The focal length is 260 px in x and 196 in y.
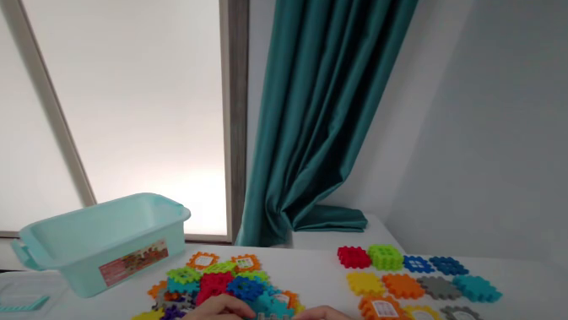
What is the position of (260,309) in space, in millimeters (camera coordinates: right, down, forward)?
(-34, 291, 357)

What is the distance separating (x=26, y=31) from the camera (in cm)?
89.1

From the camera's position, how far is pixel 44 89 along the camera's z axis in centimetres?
97.9

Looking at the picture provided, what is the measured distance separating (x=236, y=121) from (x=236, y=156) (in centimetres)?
18.7

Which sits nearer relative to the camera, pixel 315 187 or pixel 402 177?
pixel 315 187

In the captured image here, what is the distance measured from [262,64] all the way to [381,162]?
2.330 feet

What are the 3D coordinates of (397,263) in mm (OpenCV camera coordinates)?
(213, 262, 502)

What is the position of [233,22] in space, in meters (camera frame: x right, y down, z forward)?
(-0.162, -0.566, 0.875)

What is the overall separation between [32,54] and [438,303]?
1501mm

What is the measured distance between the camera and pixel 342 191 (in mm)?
1221

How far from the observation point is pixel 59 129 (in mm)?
1091

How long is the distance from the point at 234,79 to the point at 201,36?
377 millimetres

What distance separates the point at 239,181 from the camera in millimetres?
1140

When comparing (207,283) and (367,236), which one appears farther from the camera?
(367,236)

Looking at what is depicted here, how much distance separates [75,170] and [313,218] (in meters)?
1.185

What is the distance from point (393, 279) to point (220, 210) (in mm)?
1155

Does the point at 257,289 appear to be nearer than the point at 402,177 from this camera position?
Yes

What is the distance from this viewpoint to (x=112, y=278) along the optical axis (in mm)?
388

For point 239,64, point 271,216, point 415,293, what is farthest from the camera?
point 271,216

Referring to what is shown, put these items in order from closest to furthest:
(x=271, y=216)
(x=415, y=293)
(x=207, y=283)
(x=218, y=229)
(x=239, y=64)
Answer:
1. (x=207, y=283)
2. (x=415, y=293)
3. (x=239, y=64)
4. (x=271, y=216)
5. (x=218, y=229)

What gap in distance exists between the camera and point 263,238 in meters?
1.203

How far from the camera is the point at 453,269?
52.5 centimetres

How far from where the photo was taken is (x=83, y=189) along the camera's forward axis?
1.233 meters
